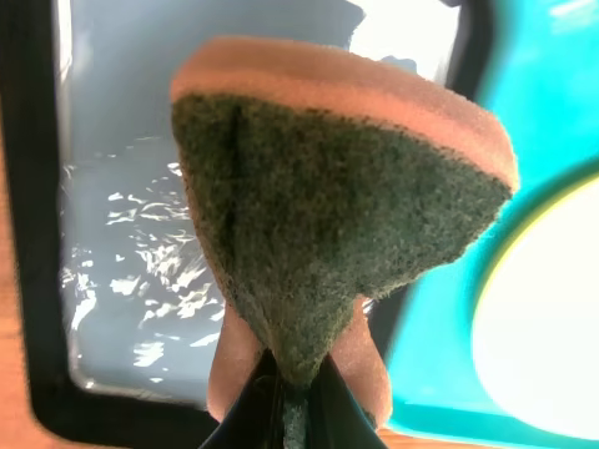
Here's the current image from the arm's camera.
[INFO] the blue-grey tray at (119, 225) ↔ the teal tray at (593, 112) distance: 24 centimeters.
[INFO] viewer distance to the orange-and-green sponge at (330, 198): 8 centimeters.
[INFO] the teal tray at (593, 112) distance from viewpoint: 19 centimeters.
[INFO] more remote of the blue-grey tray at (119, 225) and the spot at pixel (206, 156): The blue-grey tray at (119, 225).
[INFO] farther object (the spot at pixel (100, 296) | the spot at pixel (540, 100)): The spot at pixel (100, 296).
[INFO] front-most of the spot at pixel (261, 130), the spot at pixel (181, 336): The spot at pixel (261, 130).
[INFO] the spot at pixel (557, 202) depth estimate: 21 centimeters.
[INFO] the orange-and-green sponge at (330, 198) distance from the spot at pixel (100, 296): 20 centimeters.
